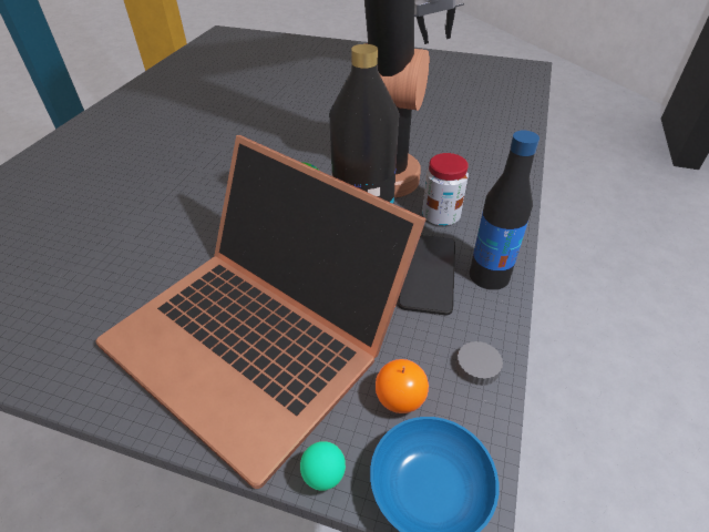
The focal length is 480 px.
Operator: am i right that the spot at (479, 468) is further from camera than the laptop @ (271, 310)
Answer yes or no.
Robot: No.
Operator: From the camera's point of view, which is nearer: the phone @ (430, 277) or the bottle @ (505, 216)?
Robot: The bottle.
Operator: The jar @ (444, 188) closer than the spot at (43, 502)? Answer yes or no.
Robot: Yes.
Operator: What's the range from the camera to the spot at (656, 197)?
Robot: 88.6 inches.
